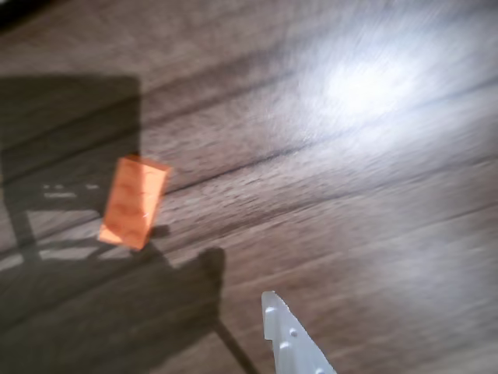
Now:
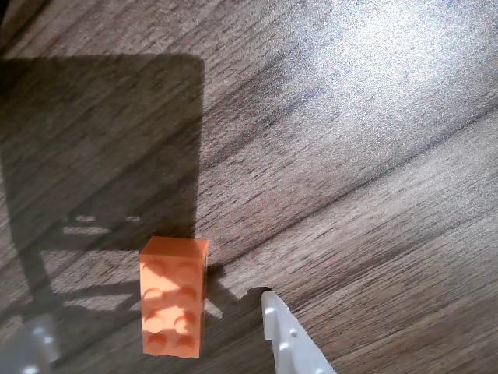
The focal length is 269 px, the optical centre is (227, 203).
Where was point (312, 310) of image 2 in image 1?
[233, 238]
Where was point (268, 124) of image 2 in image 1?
[231, 93]
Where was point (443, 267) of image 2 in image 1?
[325, 226]
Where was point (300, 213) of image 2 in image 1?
[240, 163]
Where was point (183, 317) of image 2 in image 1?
[139, 213]
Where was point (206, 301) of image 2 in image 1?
[158, 213]
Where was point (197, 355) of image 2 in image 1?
[140, 247]
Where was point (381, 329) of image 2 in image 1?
[277, 264]
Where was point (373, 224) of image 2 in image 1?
[286, 183]
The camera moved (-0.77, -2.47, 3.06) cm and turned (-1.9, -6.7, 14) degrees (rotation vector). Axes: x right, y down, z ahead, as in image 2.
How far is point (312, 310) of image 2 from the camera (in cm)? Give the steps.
Match in image 1: (233, 238)
Lens distortion: small
With the camera's turn undone = (233, 238) rotated by (1.9, 6.7, -14) degrees = (272, 223)
Disparity in y = 223 - 310 = -87 px
Pixels from centre = 223 - 203 = 20 px
Depth = (focal length * move down - pixels from centre * move ahead) / disparity = (269 * (-2.47) - 20 * 3.06) / (-87) = (-664.43 - 61.2) / (-87) = -725.63 / (-87) = 8.3 cm
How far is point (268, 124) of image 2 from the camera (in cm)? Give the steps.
Match in image 1: (231, 93)
Lens distortion: small
With the camera's turn undone = (231, 93) rotated by (1.9, 6.7, -14) degrees = (234, 81)
Disparity in y = 81 - 124 = -43 px
Pixels from centre = 81 - 203 = -122 px
Depth = (focal length * move down - pixels from centre * move ahead) / disparity = (269 * (-2.47) - (-122) * 3.06) / (-43) = (-664.43 - (-373.32)) / (-43) = -291.11 / (-43) = 6.8 cm
